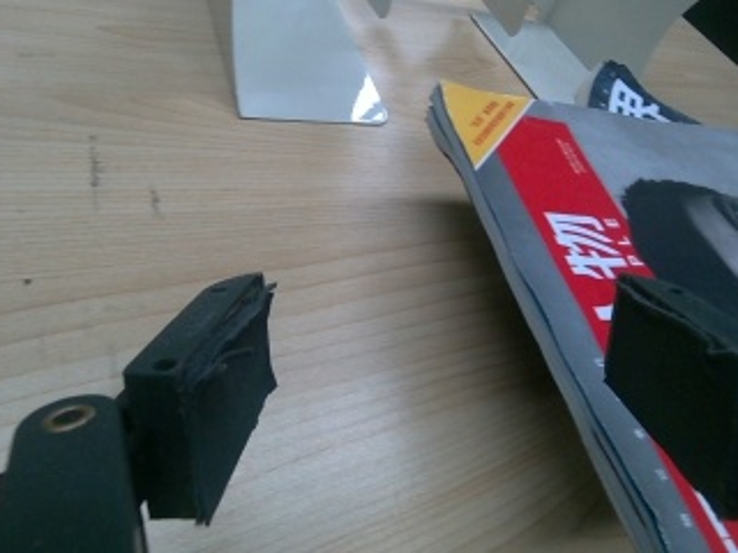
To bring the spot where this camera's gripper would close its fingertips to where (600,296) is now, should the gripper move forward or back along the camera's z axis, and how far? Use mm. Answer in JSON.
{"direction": "forward", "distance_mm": 54}

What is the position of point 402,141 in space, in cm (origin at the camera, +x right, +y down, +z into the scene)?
(1.9, -7.5, 27.9)

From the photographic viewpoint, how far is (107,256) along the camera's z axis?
18.5 centimetres

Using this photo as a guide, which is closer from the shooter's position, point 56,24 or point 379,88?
point 56,24

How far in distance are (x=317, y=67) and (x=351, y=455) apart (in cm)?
21.9

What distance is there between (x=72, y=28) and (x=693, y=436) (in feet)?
0.982

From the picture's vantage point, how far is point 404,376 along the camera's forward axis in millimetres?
194

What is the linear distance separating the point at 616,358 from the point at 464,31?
35.3 centimetres

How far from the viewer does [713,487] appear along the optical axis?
7.0 cm

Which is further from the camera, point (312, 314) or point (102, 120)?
point (102, 120)

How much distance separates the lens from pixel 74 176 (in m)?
0.201

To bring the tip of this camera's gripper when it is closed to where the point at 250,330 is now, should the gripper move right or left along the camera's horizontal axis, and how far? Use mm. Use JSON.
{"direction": "left", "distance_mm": 34}

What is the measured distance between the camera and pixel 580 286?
16.7 centimetres

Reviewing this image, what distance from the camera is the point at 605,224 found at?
0.634ft

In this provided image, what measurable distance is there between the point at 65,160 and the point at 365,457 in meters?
0.166

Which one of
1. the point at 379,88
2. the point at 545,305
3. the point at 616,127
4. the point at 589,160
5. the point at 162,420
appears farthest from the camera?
the point at 379,88

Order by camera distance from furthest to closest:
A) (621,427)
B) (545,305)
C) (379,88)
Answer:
(379,88) > (545,305) > (621,427)

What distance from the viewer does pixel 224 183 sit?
0.728 ft

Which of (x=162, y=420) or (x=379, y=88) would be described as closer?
(x=162, y=420)

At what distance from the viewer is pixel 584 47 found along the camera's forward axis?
40.7 centimetres

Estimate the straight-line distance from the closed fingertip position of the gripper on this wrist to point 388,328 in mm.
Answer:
93

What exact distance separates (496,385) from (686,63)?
1.589ft

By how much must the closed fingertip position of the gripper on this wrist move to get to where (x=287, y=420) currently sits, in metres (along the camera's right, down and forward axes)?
(-0.041, 0.041, 0.058)

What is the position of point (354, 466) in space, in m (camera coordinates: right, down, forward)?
(-0.005, 0.064, 0.169)

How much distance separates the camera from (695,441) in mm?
74

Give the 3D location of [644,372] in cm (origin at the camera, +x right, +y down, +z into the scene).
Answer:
(4.9, 1.7, 8.6)

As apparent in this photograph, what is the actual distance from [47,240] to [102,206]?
0.079 feet
